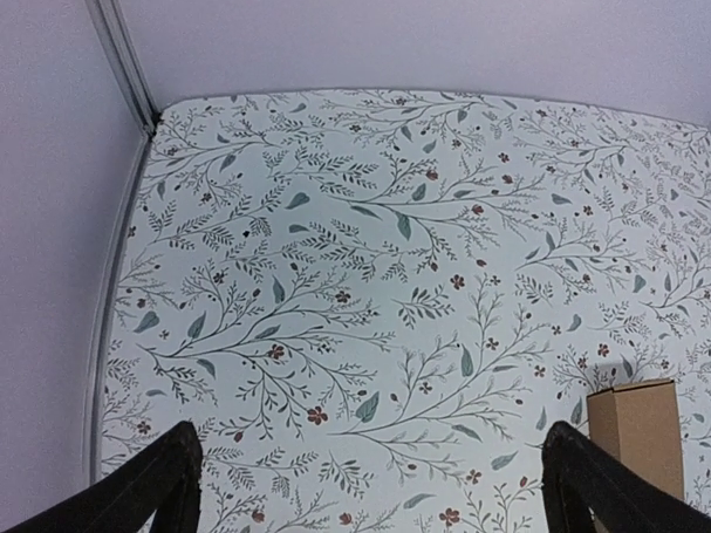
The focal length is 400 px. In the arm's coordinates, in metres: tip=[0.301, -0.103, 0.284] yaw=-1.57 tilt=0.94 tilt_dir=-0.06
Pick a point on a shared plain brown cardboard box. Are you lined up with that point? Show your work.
Shared plain brown cardboard box: pixel (634, 418)
Where the gripper would land, going straight down: (345, 449)
Offset right in the image ≈ 0.285 m
Offset up in the image ≈ 0.004 m
Image right, in the arm's axes = (cos(yaw), sin(yaw)) = (cos(-1.57), sin(-1.57)) = (0.001, -1.000)
Image up, in the arm's axes = (-sin(yaw), cos(yaw)) = (1.000, 0.001)
Move = offset right × image right + offset up × image up = 0.285 × (0.001, -1.000) + 0.004 × (1.000, 0.001) = (0.004, -0.285) m
New position = tip + move = (0.301, -0.103) + (0.004, -0.285) = (0.305, -0.388) m
Distance to move = √(0.004² + (-0.285)²) = 0.285 m
Lined up (within 0.02 m)? 0.285 ≥ 0.02, so no
